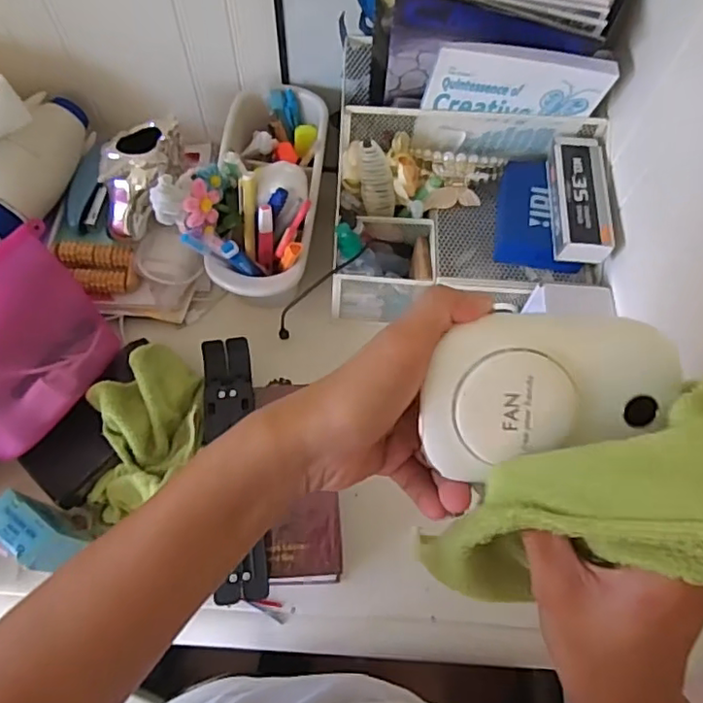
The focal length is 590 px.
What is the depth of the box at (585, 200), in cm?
53.9
